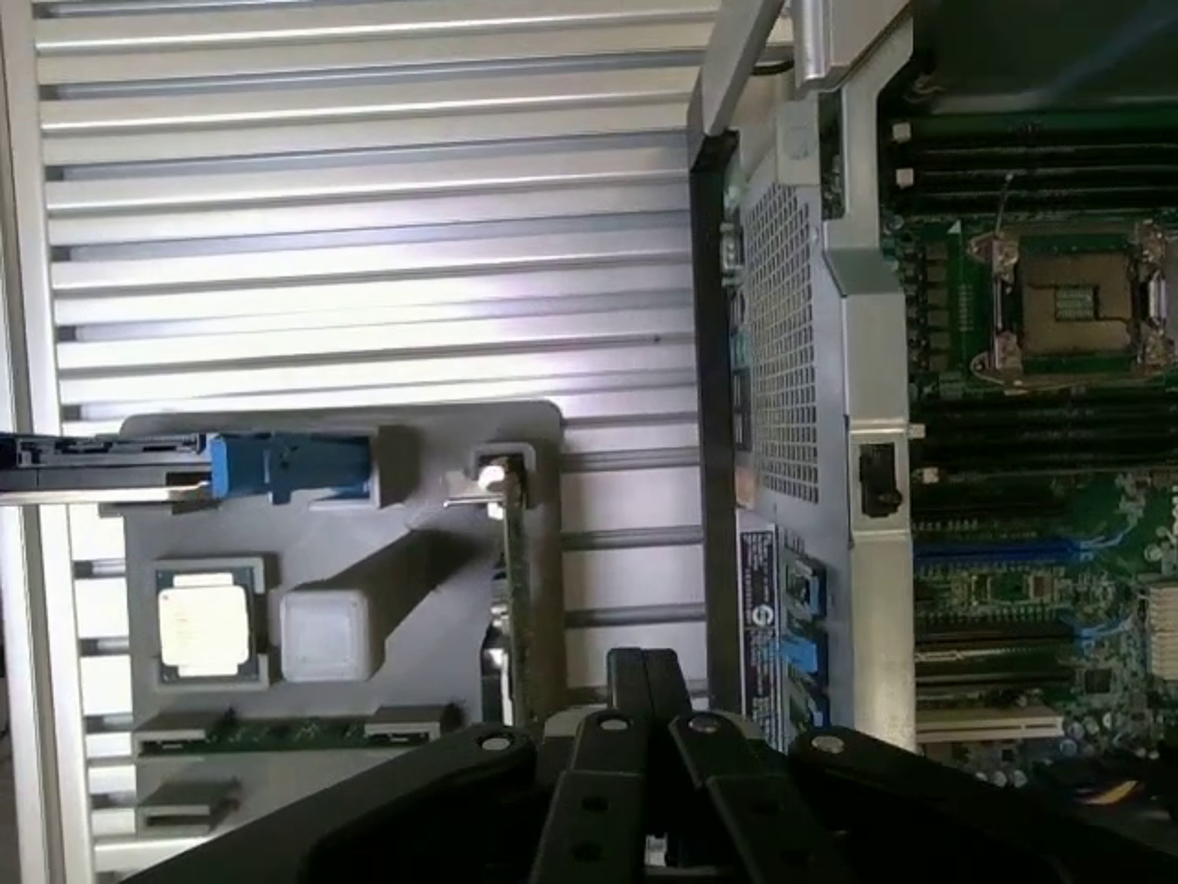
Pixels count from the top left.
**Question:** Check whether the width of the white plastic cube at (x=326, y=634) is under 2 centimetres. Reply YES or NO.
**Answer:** NO

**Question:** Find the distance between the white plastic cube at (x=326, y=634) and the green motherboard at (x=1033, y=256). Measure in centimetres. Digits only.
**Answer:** 34.6

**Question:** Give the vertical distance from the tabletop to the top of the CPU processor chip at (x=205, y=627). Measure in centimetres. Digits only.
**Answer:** 2.4

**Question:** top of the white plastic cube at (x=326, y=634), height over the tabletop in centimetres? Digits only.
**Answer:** 14.7

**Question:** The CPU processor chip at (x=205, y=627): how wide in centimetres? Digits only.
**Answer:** 4.3

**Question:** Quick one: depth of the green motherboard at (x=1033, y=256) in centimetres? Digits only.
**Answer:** 33.8

